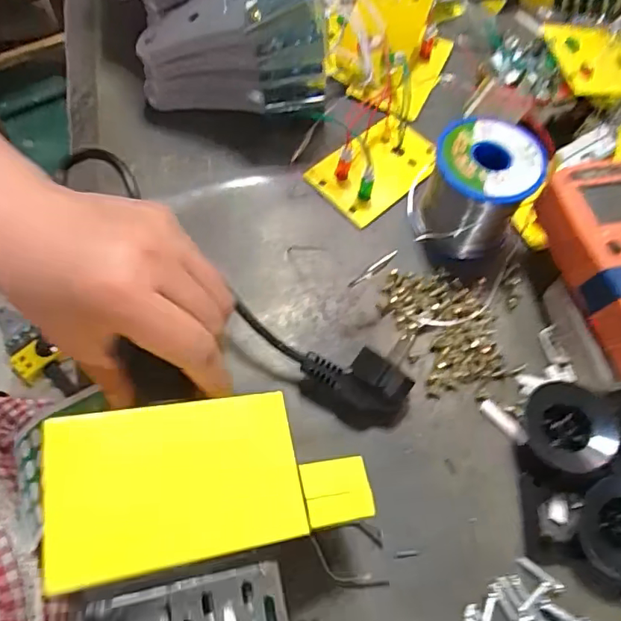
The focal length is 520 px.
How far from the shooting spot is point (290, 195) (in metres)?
0.355

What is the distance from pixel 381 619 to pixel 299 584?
0.043m

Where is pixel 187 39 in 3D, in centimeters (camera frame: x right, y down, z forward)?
(-8.0, -17.7, 33.8)

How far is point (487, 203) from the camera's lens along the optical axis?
12.05 inches

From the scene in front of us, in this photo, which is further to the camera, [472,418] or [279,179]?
[279,179]

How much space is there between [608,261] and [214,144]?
0.269 metres

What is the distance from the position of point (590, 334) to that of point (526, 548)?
12.2cm

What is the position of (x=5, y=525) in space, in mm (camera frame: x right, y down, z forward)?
(-177, 125, 299)

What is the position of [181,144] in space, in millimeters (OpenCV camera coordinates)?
(-94, -121, 377)

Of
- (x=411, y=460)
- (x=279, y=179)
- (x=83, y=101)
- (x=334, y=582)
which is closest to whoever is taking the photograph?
(x=334, y=582)

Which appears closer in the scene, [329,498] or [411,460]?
[329,498]

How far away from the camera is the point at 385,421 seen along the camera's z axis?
29.3 cm

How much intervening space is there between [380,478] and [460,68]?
37.4 cm

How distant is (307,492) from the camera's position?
0.720ft

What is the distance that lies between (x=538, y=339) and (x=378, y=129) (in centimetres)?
19.1

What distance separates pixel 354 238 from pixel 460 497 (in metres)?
0.174

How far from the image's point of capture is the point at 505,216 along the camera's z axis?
32.5 centimetres

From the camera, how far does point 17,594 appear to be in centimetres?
27.7

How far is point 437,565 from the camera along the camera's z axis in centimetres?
26.2

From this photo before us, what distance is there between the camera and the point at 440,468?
285mm

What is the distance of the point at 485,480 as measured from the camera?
0.283 m

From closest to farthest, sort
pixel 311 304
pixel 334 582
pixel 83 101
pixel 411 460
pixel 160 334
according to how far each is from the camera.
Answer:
pixel 160 334, pixel 334 582, pixel 411 460, pixel 311 304, pixel 83 101

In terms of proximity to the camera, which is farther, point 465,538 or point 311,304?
point 311,304
